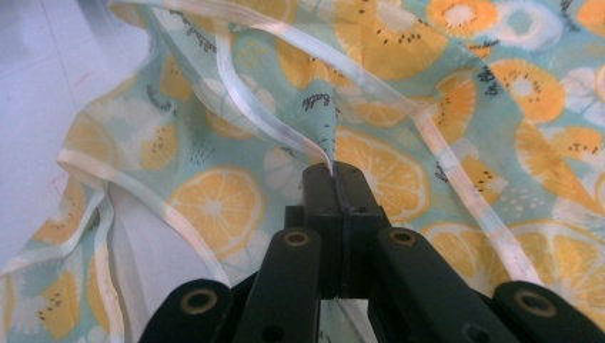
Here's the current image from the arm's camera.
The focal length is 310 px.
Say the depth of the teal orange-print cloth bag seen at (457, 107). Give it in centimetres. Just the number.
16.9
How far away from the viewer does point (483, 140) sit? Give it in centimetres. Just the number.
16.2
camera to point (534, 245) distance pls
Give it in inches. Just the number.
5.0
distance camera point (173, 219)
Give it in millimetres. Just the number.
163
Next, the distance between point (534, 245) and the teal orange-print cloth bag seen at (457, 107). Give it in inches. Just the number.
3.1
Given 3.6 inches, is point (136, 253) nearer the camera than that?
No.
